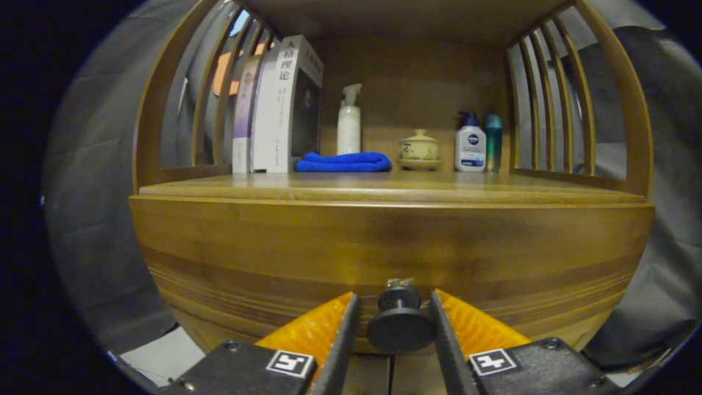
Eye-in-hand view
Prompt: For the log: distance between the countertop located at x=388, y=187 and the white pump bottle located at x=349, y=121? Round it.
Response: About 0.31 m

Prompt: From where this photo was taken, how far away is the lidded ceramic cup located at x=419, y=150? Round it.
Response: About 0.39 m

Prompt: Estimate depth: the white lotion bottle located at x=469, y=145. Round it.
Response: About 0.41 m

Prompt: Any idea how far the folded blue cloth located at x=343, y=163 is from the lidded ceramic cup located at x=419, y=150? Round it.
Response: About 0.14 m

